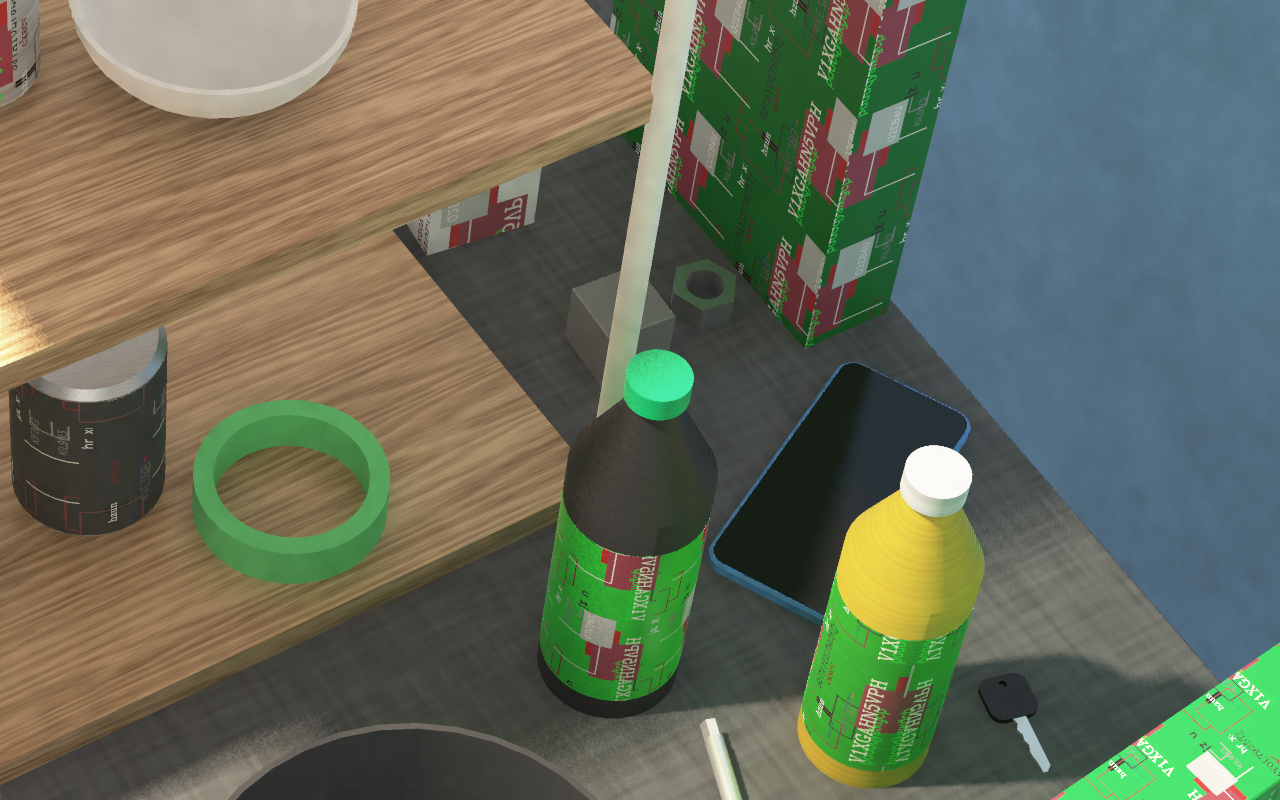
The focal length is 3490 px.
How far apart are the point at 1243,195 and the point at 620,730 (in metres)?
0.538

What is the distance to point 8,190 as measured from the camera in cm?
145.5

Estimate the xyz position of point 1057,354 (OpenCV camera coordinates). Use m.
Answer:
(0.263, -0.029, 2.204)

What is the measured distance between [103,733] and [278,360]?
235mm

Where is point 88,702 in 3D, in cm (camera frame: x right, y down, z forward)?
(-25.7, 14.1, 163.0)

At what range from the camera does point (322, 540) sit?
1676mm

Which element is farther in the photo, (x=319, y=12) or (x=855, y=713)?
(x=855, y=713)

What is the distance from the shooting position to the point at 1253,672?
1.503m

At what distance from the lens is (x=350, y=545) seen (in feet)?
5.520

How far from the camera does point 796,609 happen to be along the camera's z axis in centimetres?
172.7

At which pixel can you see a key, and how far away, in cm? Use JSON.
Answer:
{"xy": [1014, 709], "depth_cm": 170.6}

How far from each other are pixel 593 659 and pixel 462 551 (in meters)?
0.108

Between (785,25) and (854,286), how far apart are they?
0.161 metres

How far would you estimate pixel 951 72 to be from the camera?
7.183 feet

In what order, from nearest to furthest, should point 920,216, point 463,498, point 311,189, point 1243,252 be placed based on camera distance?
point 311,189
point 463,498
point 1243,252
point 920,216

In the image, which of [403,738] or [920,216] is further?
[920,216]

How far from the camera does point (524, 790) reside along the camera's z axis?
1539 millimetres

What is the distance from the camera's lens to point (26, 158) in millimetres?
1468
